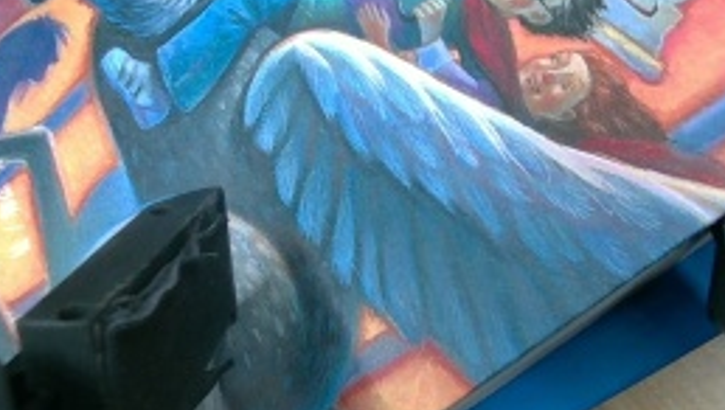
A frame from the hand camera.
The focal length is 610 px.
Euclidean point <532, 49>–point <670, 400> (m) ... 0.081
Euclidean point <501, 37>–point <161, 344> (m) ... 0.075
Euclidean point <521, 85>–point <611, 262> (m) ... 0.034
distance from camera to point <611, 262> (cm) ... 8.6
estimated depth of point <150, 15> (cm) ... 13.2
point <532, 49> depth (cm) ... 10.4
